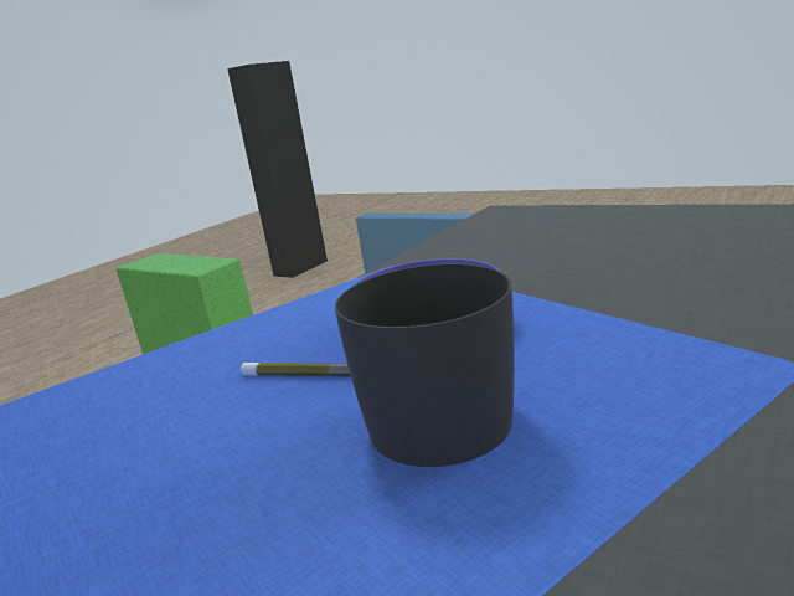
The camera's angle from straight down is 70 deg.
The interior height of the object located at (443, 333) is 7.8cm.
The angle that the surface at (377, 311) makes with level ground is 88 deg.
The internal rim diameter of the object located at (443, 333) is 9.3cm.
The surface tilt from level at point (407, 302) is 88 deg.
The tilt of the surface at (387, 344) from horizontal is 89 deg.
